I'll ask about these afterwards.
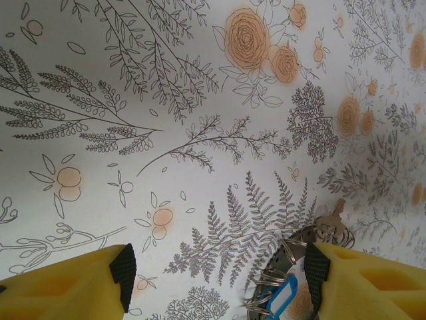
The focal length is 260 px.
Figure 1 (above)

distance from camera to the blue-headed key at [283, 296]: 24 centimetres
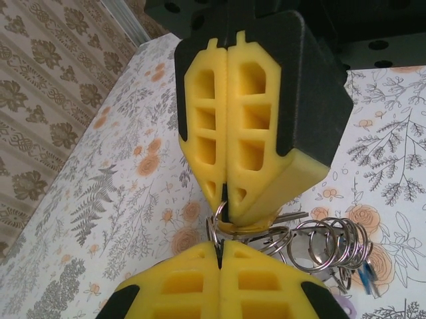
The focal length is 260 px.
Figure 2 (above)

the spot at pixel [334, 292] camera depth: 22 centimetres
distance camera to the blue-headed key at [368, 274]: 22 centimetres
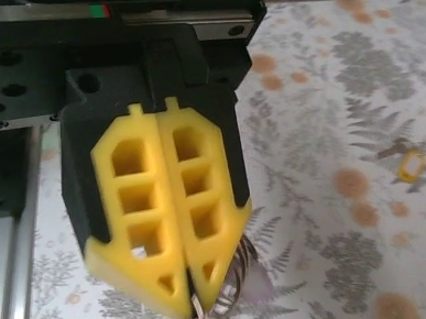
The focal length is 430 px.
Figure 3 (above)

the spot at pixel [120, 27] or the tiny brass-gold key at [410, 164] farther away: The tiny brass-gold key at [410, 164]
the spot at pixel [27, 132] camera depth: 50 centimetres
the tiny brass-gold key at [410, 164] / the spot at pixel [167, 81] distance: 41 centimetres
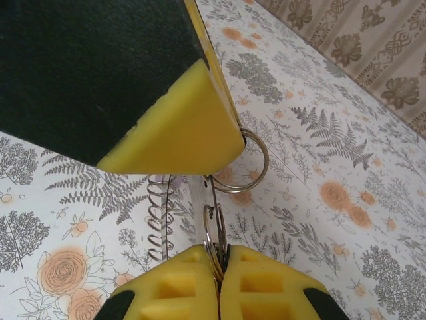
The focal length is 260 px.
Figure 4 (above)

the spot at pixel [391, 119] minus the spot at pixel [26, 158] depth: 21 centimetres
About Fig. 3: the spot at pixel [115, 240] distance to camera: 12 centimetres
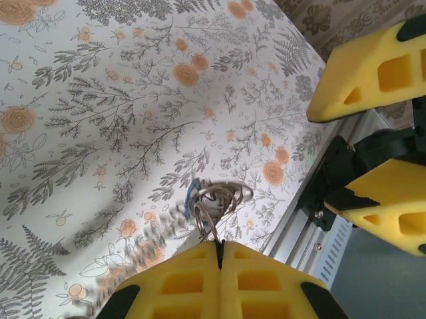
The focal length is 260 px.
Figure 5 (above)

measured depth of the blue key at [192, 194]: 33 centimetres
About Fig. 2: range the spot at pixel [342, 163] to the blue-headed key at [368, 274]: 12 centimetres
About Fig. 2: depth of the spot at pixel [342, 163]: 29 centimetres
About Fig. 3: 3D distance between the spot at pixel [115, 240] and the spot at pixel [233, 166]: 4 centimetres
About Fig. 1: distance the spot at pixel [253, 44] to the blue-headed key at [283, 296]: 22 centimetres
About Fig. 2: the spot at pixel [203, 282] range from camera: 7 centimetres
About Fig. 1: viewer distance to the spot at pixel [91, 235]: 14 centimetres
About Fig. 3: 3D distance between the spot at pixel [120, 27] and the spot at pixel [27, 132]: 41 centimetres
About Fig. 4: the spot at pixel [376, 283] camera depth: 31 centimetres
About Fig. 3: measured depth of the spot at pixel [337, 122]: 51 centimetres
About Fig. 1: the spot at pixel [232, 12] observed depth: 17 centimetres
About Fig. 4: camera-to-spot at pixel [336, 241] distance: 33 centimetres
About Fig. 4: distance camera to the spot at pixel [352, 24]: 53 centimetres
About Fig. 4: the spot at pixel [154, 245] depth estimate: 27 centimetres
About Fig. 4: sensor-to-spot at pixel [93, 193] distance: 29 centimetres
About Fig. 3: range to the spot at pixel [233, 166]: 14 centimetres
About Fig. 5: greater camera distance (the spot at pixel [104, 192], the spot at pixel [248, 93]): The spot at pixel [248, 93]
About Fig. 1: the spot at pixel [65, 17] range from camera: 12 centimetres
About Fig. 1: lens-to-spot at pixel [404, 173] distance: 37 centimetres
